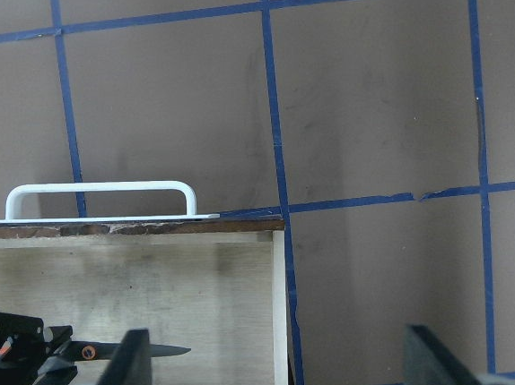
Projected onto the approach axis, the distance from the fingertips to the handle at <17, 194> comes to 21.2 cm.
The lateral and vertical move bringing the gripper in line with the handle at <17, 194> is 21.3 cm to the left and 2.9 cm up.
